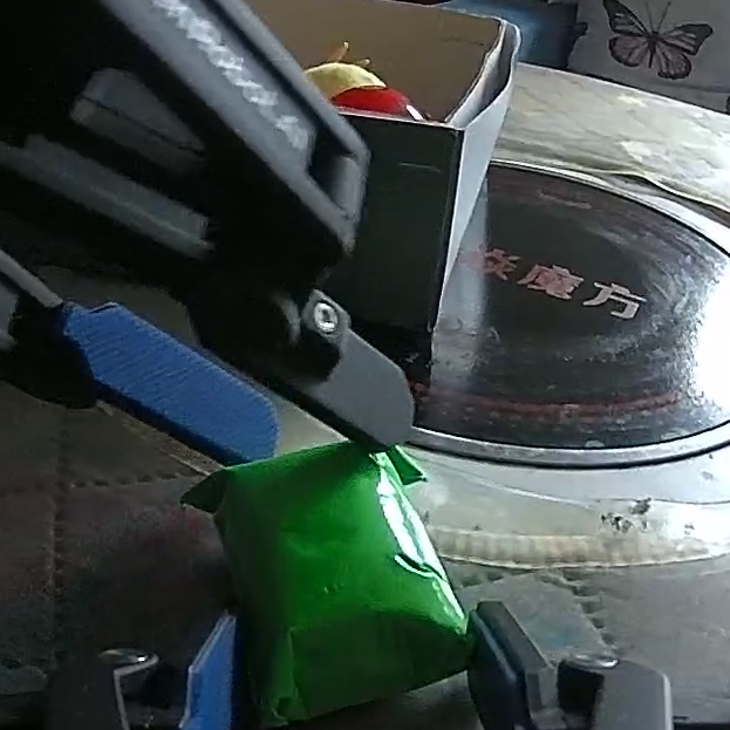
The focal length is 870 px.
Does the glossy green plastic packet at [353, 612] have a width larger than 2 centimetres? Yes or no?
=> Yes
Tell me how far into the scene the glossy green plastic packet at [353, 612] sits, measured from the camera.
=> 12.9 centimetres
